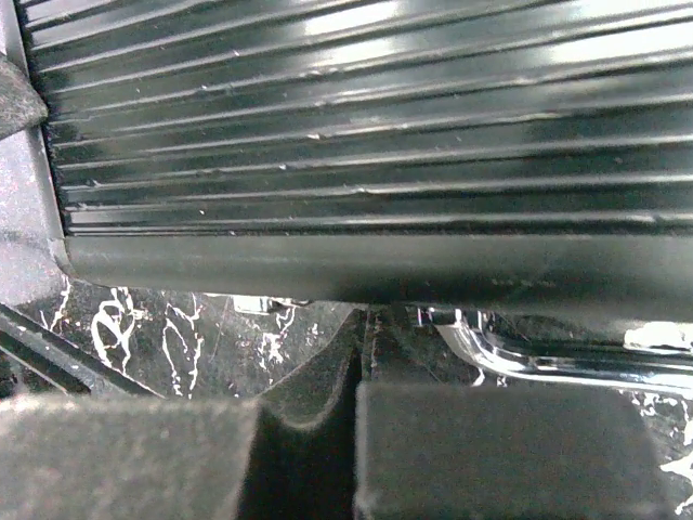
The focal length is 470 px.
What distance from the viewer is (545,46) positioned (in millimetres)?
61

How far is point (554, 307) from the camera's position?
0.069 m

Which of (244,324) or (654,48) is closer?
(654,48)

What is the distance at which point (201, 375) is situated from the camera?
20.6cm

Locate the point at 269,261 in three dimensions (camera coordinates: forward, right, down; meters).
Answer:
(0.091, -0.015, 0.000)

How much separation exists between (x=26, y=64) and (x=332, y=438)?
0.351 feet

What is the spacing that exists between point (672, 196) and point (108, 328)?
0.774 ft

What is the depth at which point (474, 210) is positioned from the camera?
0.230ft

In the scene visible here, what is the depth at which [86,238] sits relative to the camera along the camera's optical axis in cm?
11.6

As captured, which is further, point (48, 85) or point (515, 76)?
point (48, 85)

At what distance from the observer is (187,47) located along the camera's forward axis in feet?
0.297

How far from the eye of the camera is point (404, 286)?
80mm

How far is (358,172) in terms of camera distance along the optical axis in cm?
7.8

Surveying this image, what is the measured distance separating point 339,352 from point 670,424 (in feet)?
0.307

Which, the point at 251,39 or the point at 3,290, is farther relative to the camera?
the point at 3,290

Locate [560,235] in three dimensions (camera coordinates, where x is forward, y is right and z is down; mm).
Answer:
(64, 31, -3)

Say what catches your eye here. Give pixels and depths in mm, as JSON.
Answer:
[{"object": "briefcase", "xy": [419, 130], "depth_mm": 72}, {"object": "metal handle", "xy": [625, 363], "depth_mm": 116}]

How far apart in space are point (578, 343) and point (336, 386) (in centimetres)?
7.8
